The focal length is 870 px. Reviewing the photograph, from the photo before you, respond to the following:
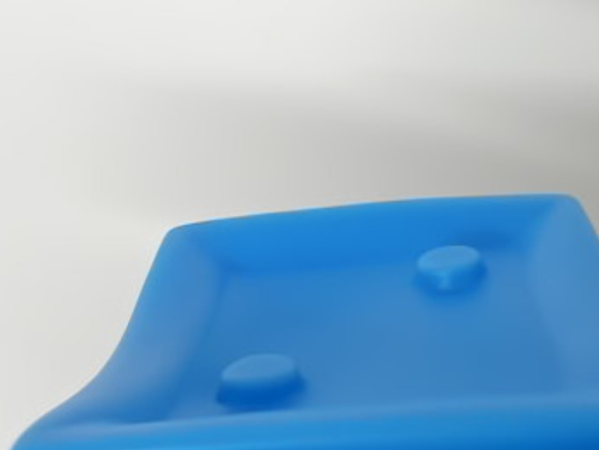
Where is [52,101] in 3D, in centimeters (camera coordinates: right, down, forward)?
(-6.7, -3.4, 24.8)

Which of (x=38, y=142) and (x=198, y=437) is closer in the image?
(x=198, y=437)

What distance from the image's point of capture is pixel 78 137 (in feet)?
0.822

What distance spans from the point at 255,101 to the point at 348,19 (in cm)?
3.4

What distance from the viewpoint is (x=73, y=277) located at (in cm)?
26.5

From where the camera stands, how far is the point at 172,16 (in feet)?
0.776

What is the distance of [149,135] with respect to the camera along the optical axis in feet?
0.814

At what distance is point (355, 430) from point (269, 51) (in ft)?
0.575

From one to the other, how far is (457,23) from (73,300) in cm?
13.7

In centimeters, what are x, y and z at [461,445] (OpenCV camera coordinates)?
(1.3, 1.8, 7.3)

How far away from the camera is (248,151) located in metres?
0.247

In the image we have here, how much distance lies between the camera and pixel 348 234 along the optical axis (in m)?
0.109

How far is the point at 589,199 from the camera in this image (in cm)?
24.2

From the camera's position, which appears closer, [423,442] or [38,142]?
[423,442]

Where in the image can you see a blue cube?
[362, 402]

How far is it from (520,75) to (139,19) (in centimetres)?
10.3

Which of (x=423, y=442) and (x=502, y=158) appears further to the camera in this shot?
(x=502, y=158)

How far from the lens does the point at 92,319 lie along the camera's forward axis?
26.9cm
